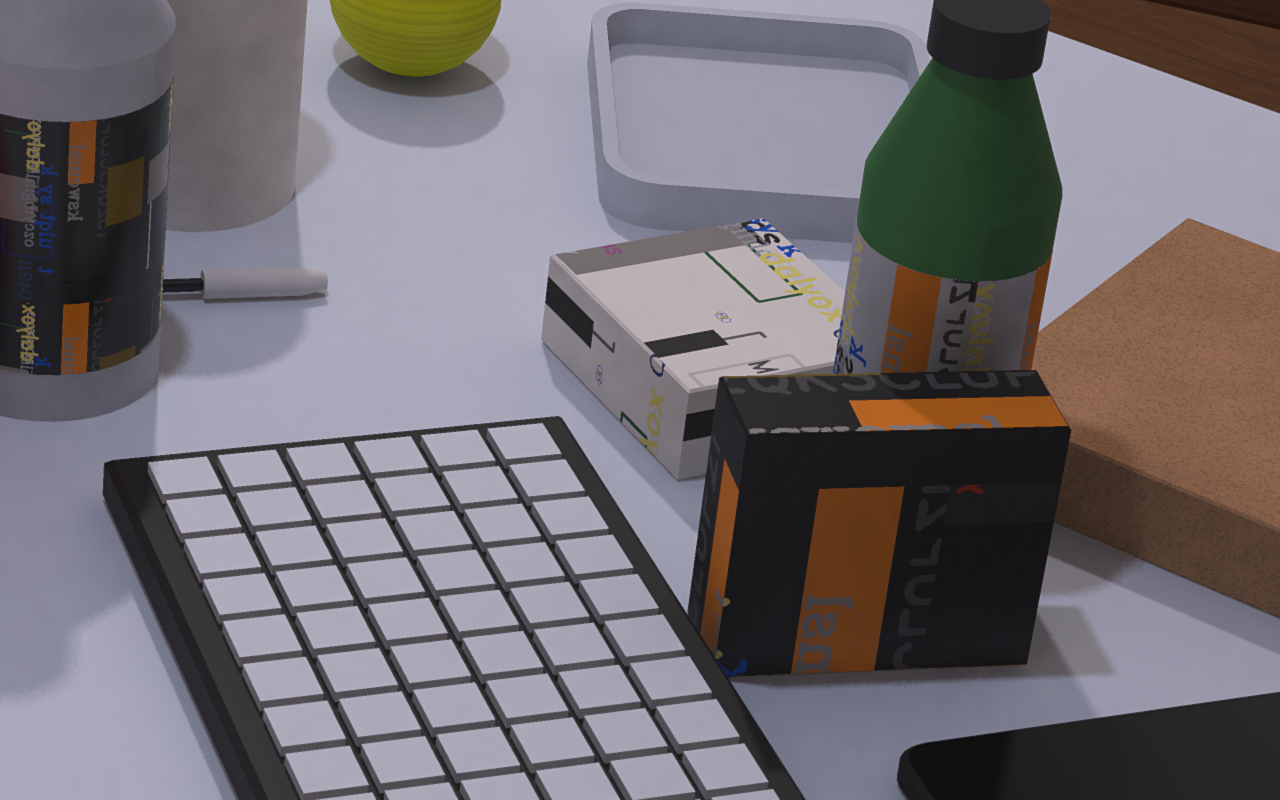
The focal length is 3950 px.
Question: How far does the plug @ (251, 282) lie from the point of view of this shot? I need it in centimetres.
Answer: 115.6

Question: How far does the spot at pixel (1029, 478) lie from the point of view of this shot? I need it in centimetres.
Answer: 100.5

Question: How far does the box @ (876, 520) lie from the point of view of this shot? I need it in centimetres.
Answer: 100.2

Question: How far does the tray @ (741, 114) lie from the point of view of this shot? I need it in centimetres.
Answer: 129.3

